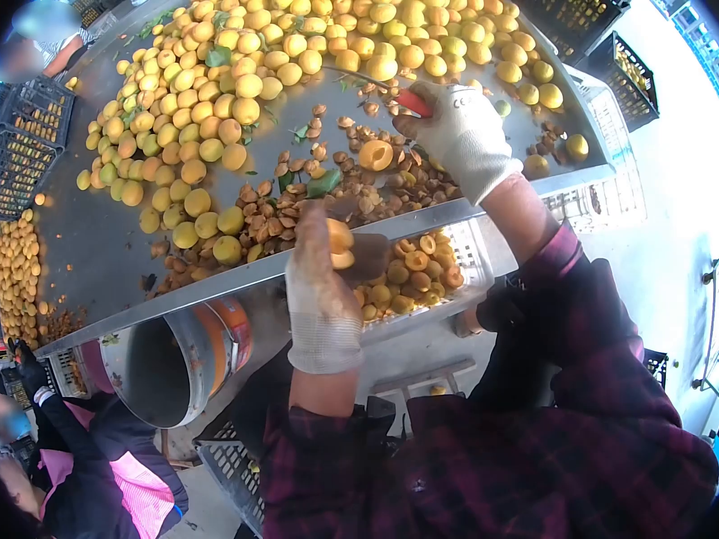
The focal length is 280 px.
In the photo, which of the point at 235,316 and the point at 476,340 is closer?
the point at 235,316

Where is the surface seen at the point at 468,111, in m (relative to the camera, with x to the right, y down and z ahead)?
(0.095, -0.138, 0.198)

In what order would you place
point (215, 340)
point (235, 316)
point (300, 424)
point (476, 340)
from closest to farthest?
point (300, 424) < point (215, 340) < point (235, 316) < point (476, 340)

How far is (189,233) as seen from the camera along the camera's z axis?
1.130ft

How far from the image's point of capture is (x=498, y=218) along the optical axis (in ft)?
0.742

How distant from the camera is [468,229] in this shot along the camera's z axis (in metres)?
0.512

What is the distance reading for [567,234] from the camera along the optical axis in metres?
0.201

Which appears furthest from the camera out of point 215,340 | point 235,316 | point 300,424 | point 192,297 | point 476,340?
point 476,340

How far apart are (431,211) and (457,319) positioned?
0.509 metres

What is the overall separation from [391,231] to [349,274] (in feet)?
0.269

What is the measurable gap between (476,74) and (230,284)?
53.9 cm

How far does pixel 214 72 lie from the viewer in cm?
34.6

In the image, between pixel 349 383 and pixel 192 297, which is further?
pixel 192 297

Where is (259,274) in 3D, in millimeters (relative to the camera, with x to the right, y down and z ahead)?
(-123, 6, 324)

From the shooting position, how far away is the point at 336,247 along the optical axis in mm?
256

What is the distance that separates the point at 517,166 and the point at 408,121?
4.73 inches

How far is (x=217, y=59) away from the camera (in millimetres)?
331

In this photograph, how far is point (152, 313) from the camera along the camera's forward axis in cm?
32.4

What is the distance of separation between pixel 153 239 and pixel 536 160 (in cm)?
63.3

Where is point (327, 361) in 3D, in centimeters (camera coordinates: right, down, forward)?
(-2.5, 7.2, 20.5)

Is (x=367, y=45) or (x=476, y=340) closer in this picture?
(x=367, y=45)

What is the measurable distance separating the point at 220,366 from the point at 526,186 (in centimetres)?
65.1

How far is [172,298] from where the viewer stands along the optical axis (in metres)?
0.319
